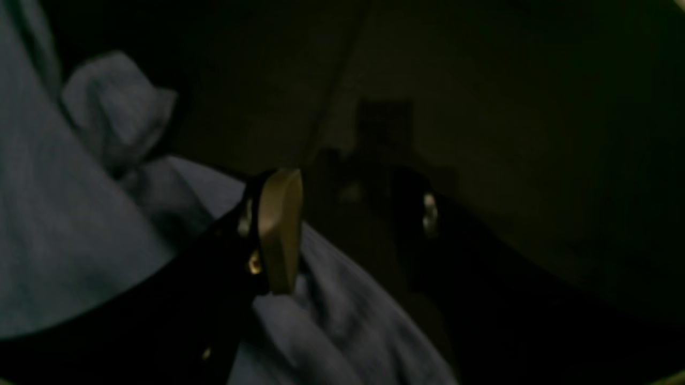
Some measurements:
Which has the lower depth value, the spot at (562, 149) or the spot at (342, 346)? The spot at (342, 346).
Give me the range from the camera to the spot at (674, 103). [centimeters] About 22.1 cm.
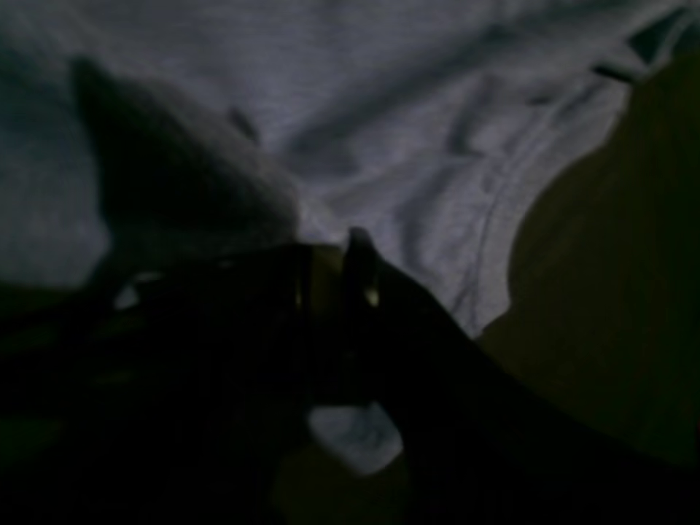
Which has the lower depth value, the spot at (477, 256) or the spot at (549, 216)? The spot at (477, 256).
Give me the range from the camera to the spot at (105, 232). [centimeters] About 12.4 cm.
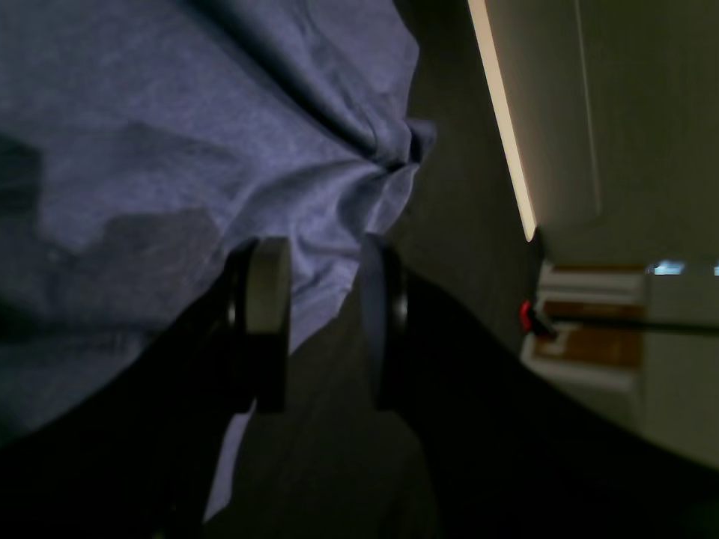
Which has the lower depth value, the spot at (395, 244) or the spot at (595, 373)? The spot at (395, 244).
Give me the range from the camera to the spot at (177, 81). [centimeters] About 19.4 cm.
